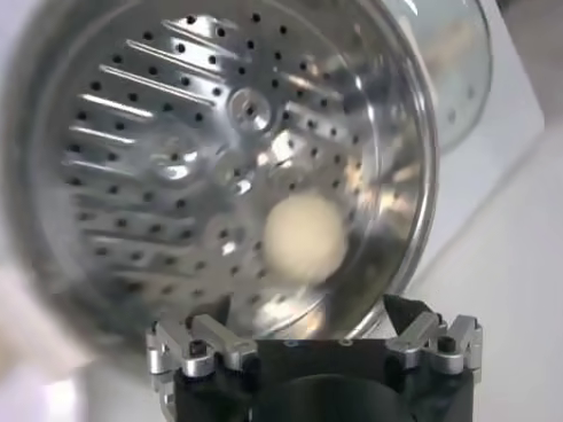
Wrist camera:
Checking: how far is the spot at (133, 250) from the spot at (28, 170) (centimetres)? Just the number. 8.7
What depth would a depth sensor at the camera report for the spot at (237, 281) (centimetres)? Just the number. 31.6
Camera-to-spot at (114, 57) range (centimetres)? Just the number. 27.1
is the spot at (133, 250) further away than 20 centimeters from cam
(Y/N) Y
From the camera, how far is the spot at (20, 47) (centimetres)? Just the number. 19.0
Range to the spot at (406, 209) (centimetres)? Just the number. 32.4
